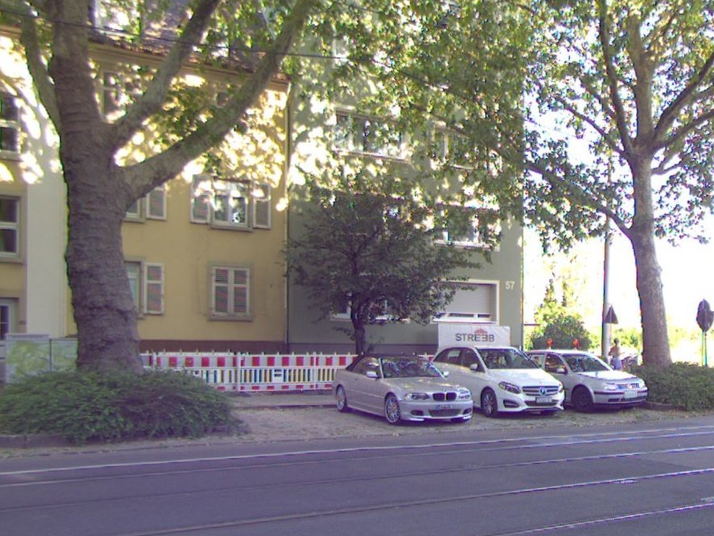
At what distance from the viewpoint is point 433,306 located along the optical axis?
88.4 ft

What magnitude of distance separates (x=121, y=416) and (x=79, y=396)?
2.32ft

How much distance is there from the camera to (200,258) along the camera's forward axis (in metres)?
27.8

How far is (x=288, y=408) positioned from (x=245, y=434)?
12.6 ft

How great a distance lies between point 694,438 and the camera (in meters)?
11.4

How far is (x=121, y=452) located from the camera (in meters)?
10.8

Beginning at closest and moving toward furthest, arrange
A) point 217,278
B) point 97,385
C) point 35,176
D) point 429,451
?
point 429,451 < point 97,385 < point 35,176 < point 217,278

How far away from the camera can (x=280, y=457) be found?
9.98 meters

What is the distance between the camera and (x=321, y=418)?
1581 centimetres

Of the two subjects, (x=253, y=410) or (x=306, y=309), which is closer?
(x=253, y=410)

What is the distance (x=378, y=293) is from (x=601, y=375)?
31.3ft

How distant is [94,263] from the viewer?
14938 mm

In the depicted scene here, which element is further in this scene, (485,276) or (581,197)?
(485,276)

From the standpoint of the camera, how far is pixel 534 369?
17.6 m

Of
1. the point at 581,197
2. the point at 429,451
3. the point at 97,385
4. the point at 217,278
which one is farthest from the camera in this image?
the point at 217,278

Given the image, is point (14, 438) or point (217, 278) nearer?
point (14, 438)

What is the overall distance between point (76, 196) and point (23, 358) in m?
3.78

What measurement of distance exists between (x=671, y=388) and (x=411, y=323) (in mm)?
12837

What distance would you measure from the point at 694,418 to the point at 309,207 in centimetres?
1720

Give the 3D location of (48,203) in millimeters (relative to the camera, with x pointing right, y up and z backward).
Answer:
(-9054, 1768, -25940)

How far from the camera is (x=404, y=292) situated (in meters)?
26.0

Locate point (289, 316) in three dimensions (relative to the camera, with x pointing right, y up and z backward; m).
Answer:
(-2.23, -1.64, -28.41)

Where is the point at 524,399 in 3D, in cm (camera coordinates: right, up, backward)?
(365, -273, -1695)
